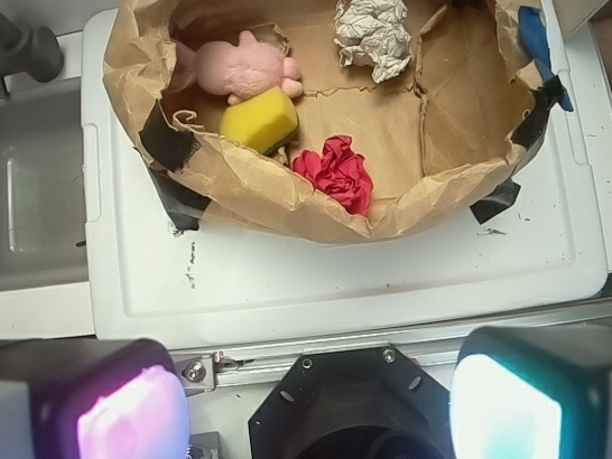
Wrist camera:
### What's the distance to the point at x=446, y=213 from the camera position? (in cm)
about 17.5 centimeters

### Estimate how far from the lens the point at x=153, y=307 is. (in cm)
about 28.7 centimeters

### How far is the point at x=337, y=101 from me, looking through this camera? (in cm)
about 29.3 centimeters

